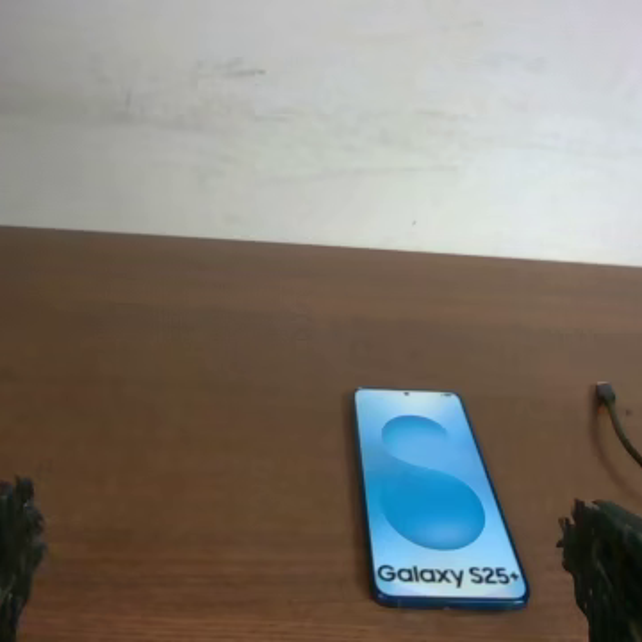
I want to know how far the phone at (441, 544) is from the camera. I need it in centimeters.
Estimated at 29.4 centimetres.
Does the end effector have to travel left to line up with the phone at (441, 544)?
No
Along the gripper's own up/down axis, how far is the phone at (441, 544) from the gripper's pointing line, in centimeters?
15.9 centimetres down relative to the gripper axis.
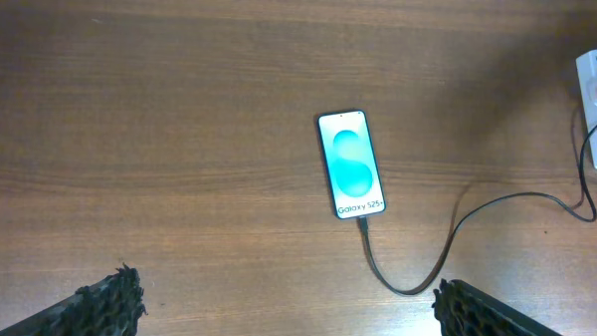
I want to know how far the phone at (344, 131) is from the camera. I need it in centimeters.
Estimated at 49.2 centimetres.
Does the end effector have to travel left to line up with the phone at (344, 131)?
No
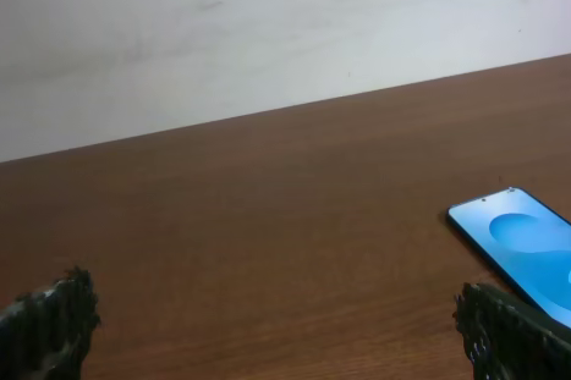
I want to know how far the phone at (559, 269) is from the camera. I need it in centimeters.
Estimated at 27.9 centimetres.
Does the end effector have to travel left to line up with the phone at (559, 269)?
No
